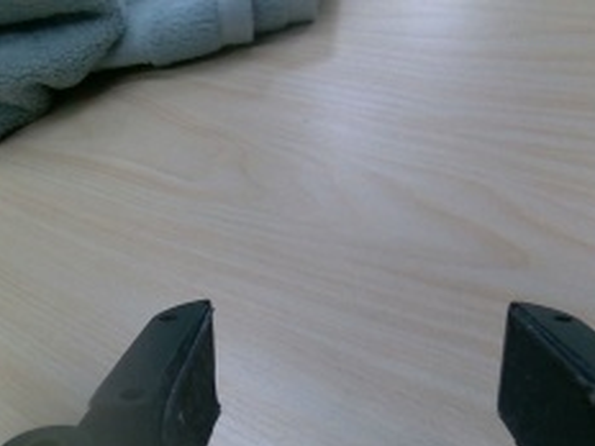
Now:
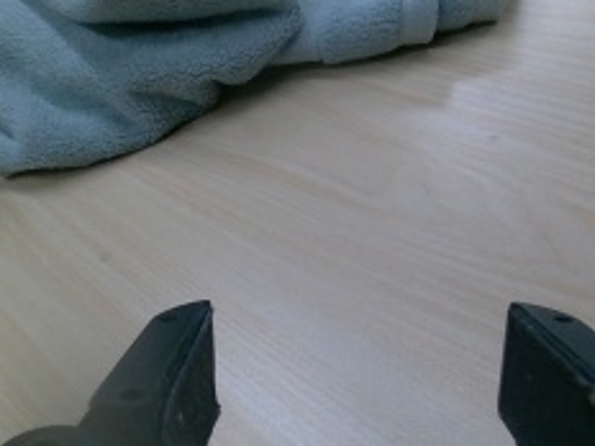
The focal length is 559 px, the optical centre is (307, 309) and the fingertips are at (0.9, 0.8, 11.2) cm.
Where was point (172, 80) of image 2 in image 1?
out of view
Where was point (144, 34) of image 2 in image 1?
out of view
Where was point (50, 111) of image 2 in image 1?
out of view
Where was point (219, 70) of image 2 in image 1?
[42, 73]
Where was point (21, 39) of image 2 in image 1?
out of view
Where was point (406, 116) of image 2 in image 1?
[229, 108]
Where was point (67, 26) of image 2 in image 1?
out of view
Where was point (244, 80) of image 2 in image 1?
[73, 83]
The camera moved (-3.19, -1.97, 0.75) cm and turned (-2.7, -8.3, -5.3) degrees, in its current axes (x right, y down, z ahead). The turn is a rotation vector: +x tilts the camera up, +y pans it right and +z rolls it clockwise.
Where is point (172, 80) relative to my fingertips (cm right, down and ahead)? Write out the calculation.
In image 1: out of view, so can't triangulate
Depth ≈ 25.1 cm
Right of the camera = (x - centre x) × depth / focal length = (172 - 307) × 25.1 / 559 = -6.1 cm
Down from the camera = (y - centre y) × depth / focal length = (80 - 309) × 25.1 / 559 = -10.3 cm
From the fingertips = (right, down, depth) - fingertips = (-6.1, -10.3, 25.1) - (0.9, 0.8, 11.2) = (-7.0, -11.1, 13.9) cm
Would closing now pinch that exact spot? no
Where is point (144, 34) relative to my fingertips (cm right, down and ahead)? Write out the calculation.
In image 1: out of view, so can't triangulate
Depth ≈ 24.9 cm
Right of the camera ≈ -7.3 cm
Down from the camera ≈ -12.4 cm
From the fingertips = (right, down, depth) - fingertips = (-7.3, -12.4, 24.9) - (0.9, 0.8, 11.2) = (-8.2, -13.2, 13.7) cm
Would closing now pinch that exact spot? no
